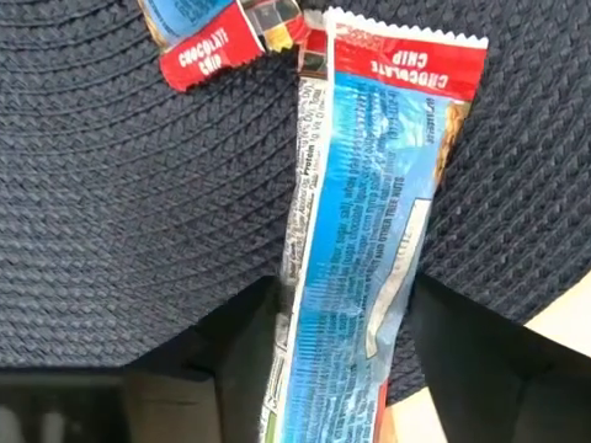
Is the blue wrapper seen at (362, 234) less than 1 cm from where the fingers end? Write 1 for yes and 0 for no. 0
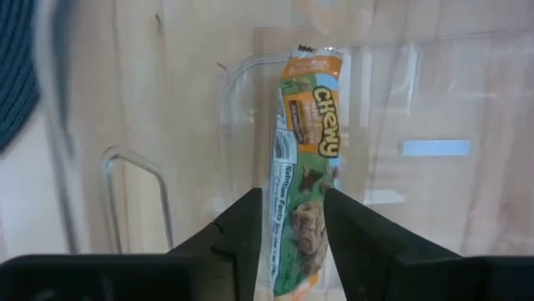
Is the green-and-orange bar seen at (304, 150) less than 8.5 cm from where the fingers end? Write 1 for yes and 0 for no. 1
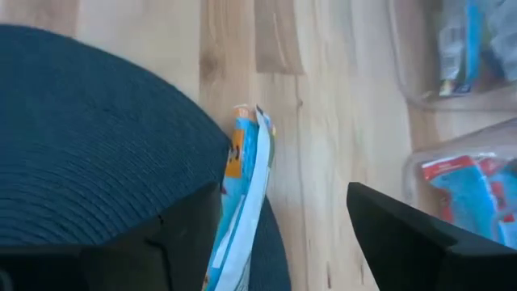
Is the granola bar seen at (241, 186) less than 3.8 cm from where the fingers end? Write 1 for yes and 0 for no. 0
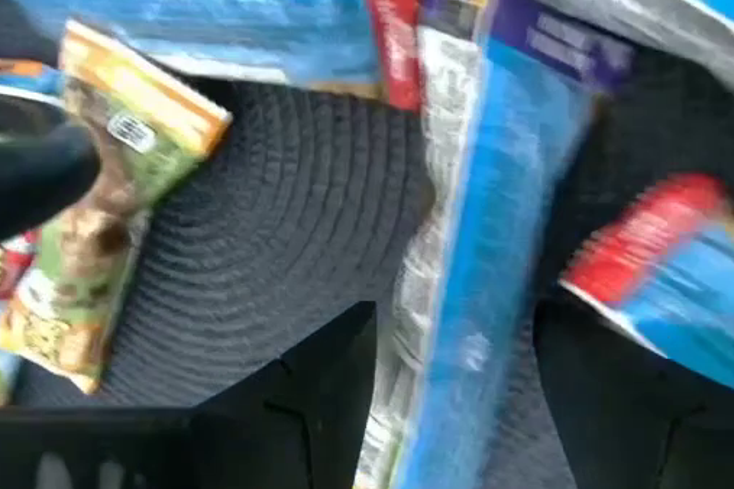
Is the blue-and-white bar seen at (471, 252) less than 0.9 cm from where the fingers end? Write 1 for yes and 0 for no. 0
